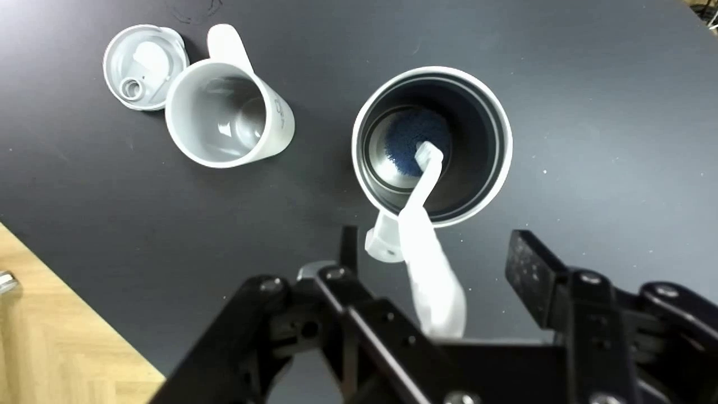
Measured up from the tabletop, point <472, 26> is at 0.0 centimeters.
